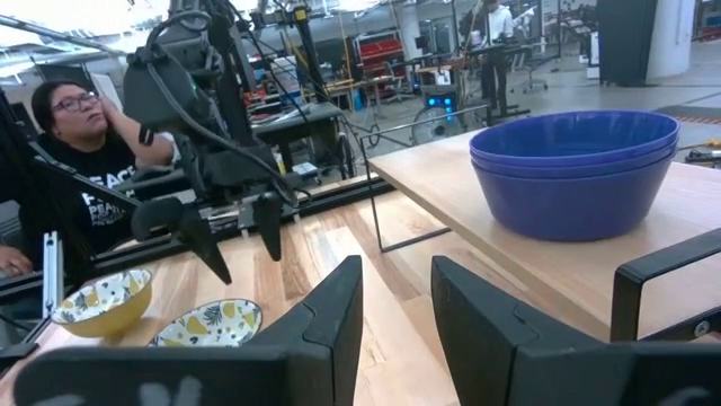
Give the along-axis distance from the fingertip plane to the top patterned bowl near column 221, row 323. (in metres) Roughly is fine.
Approx. 0.25 m.
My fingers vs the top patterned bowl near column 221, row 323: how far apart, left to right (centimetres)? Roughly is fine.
Left by 17 cm.
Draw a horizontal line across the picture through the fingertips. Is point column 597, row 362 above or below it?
Below.
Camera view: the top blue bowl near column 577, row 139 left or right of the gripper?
Right.
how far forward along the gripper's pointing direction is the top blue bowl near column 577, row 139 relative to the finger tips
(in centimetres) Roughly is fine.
Approx. 18 cm.
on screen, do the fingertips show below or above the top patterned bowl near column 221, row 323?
Above.
